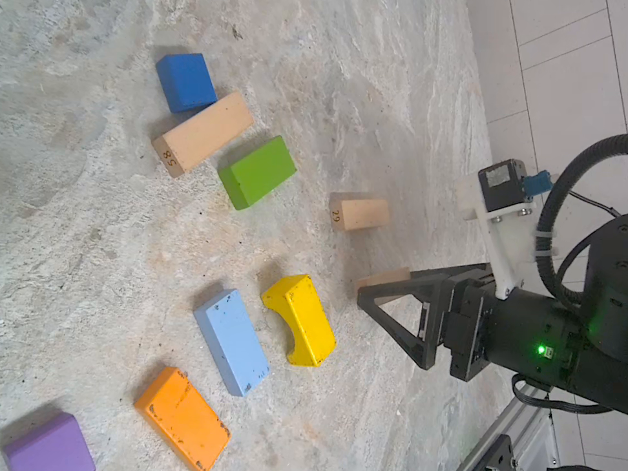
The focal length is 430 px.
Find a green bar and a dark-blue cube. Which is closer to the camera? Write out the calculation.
Green bar: pixel (263, 169), depth ≈ 31.8 cm
Dark-blue cube: pixel (181, 69), depth ≈ 27.6 cm
Depths: 27.6 < 31.8
Closer to the camera: dark-blue cube
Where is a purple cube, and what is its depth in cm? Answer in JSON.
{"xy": [48, 457], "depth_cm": 19.9}
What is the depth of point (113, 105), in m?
0.256
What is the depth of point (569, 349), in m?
0.291
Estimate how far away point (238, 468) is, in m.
0.291
